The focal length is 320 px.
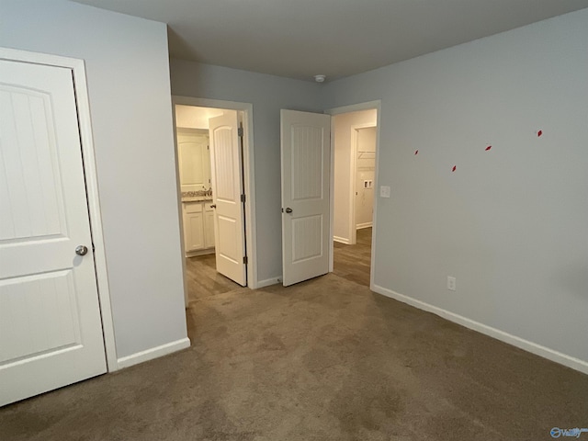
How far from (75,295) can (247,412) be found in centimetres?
132

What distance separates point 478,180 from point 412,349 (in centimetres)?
145

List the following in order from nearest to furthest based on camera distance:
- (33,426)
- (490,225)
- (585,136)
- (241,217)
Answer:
1. (33,426)
2. (585,136)
3. (490,225)
4. (241,217)

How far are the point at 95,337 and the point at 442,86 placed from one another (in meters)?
3.30

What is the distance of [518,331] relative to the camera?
247 centimetres

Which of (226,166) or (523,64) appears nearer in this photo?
(523,64)

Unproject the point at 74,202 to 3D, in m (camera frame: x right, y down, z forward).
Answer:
(-1.36, -0.11, 1.97)

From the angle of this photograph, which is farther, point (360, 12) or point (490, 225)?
point (490, 225)

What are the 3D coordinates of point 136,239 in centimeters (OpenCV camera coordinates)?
(-109, 13, 220)

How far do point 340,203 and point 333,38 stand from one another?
3675 millimetres

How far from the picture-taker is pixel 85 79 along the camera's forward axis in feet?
6.29

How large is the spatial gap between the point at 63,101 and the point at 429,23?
93.9 inches

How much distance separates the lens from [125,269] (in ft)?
7.18

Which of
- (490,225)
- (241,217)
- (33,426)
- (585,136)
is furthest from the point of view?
(241,217)

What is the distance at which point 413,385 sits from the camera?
80.9 inches

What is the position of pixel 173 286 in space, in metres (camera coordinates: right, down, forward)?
(-0.91, 0.49, 2.40)

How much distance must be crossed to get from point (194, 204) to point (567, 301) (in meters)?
4.46

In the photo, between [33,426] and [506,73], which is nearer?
[33,426]

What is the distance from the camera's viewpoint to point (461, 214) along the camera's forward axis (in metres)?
2.72

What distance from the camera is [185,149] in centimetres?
497

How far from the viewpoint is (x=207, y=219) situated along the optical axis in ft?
16.7

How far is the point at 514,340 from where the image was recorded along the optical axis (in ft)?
8.17

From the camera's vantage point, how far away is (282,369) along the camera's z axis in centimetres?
223
